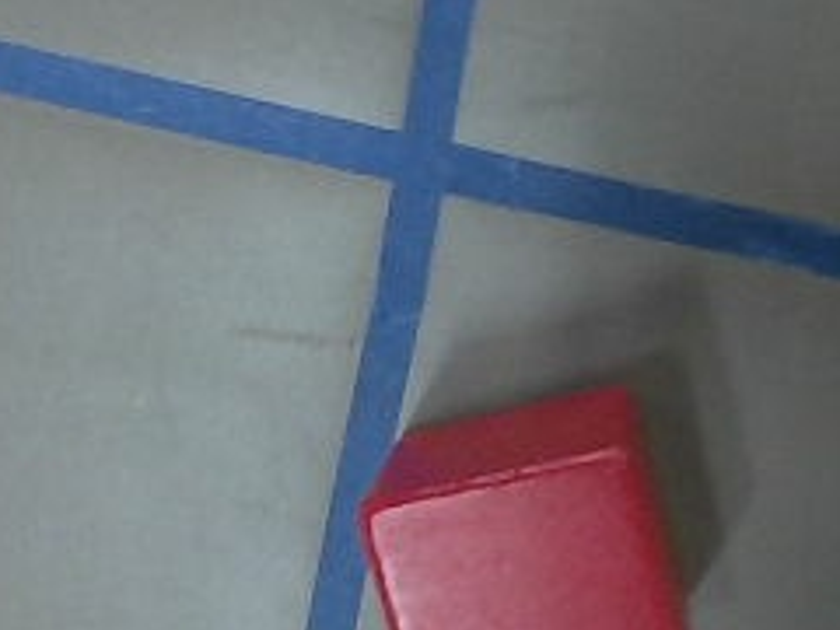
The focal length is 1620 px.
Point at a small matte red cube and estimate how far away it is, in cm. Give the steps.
Location: (512, 526)
Edge pixels: (384, 607), (667, 542)
Apparent size = sqrt((667 - 384)**2 + (607 - 542)**2) = 290 px
True size ~ 5.0 cm
Distance from the camera = focal length * true size / apparent size = 1620 * 5.0 / 290 = 27.9 cm
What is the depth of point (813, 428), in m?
0.32
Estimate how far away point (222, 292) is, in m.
0.32
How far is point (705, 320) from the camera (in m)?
0.32
